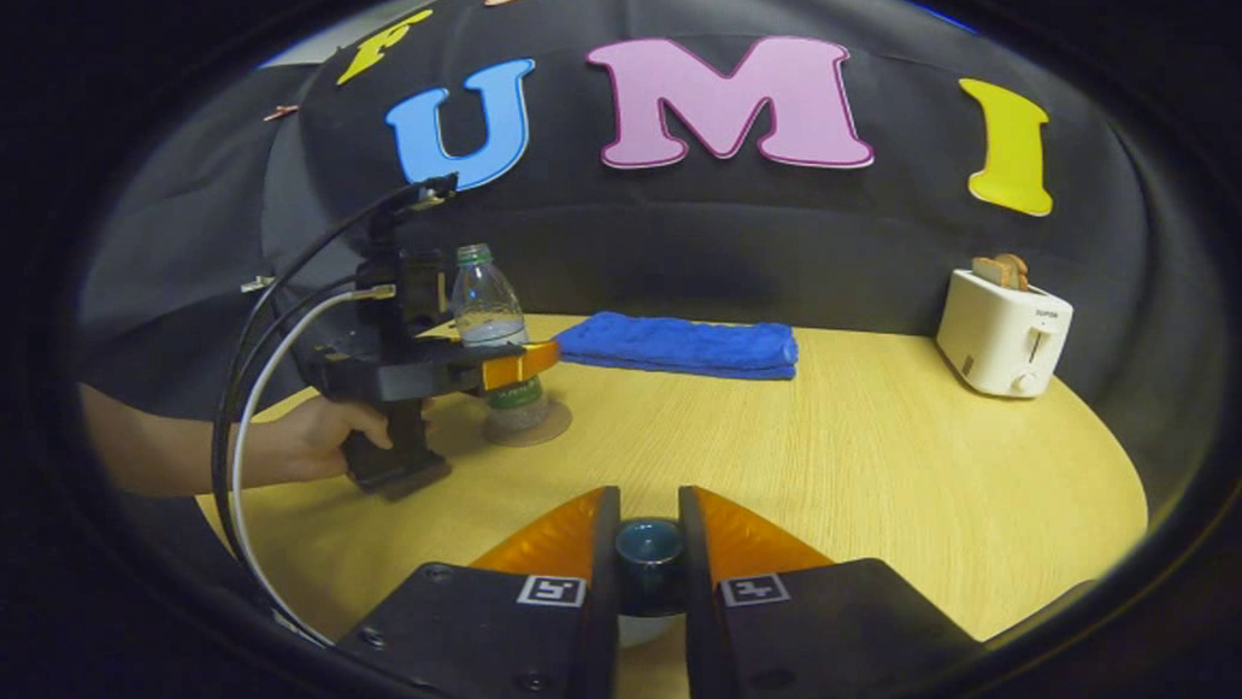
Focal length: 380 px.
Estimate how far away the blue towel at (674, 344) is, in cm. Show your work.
Actual size ≈ 36.5 cm
Opposite edges: (555, 337), (796, 353)
Size in pixels = √((796 - 555)² + (353 - 337)²) = 242 px
Distance from the camera = focal length · actual size / size in pixels = 380 · 36.5 / 242 = 57.3 cm
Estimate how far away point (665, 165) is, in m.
0.508
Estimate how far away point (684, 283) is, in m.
0.620
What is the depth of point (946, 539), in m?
0.203
